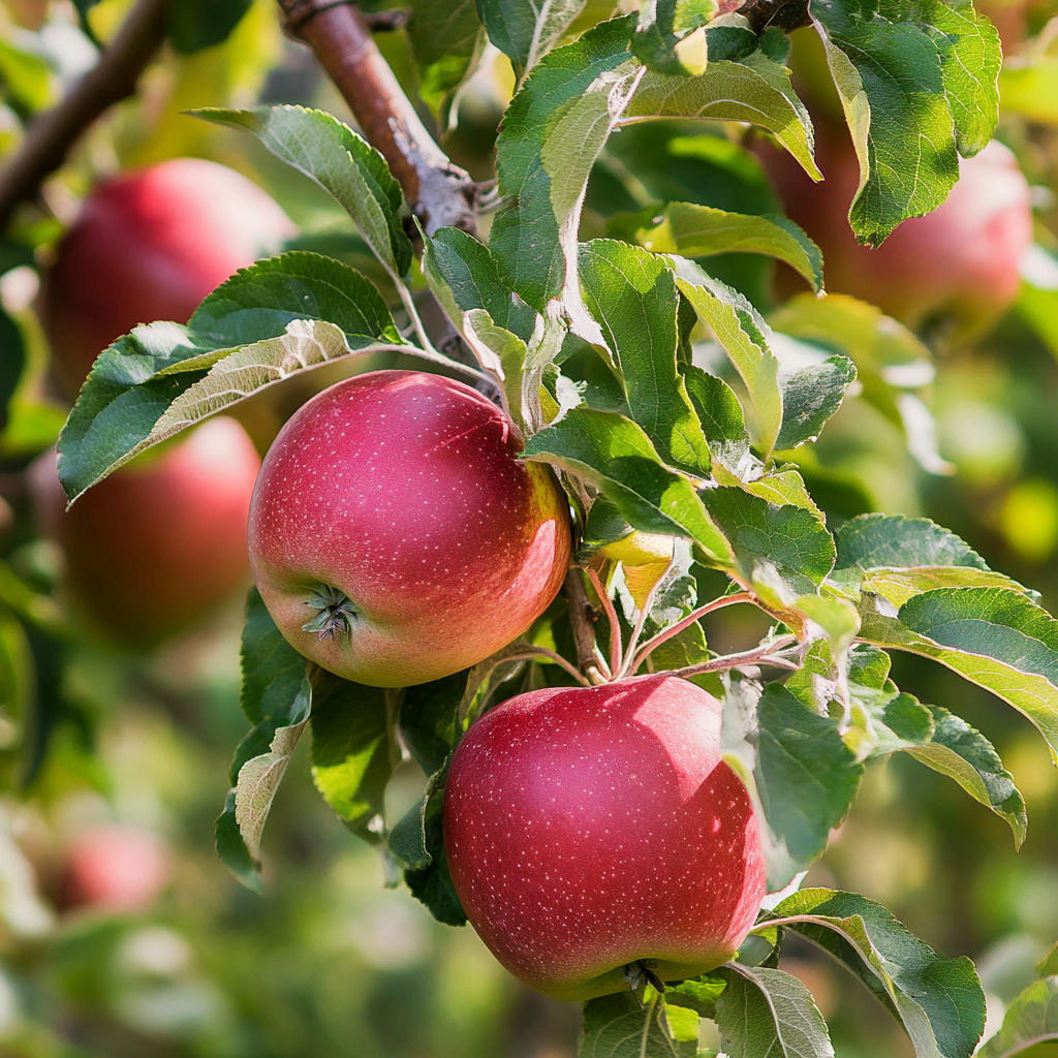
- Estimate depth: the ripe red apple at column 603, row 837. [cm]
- About 31.6 cm.
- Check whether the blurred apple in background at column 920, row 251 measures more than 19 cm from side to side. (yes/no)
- No.
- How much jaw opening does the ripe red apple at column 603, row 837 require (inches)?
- roughly 2.7 in
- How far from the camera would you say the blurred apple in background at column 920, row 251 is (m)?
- That's 0.560 m.
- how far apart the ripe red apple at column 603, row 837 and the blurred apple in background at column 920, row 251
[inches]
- About 12.4 in.
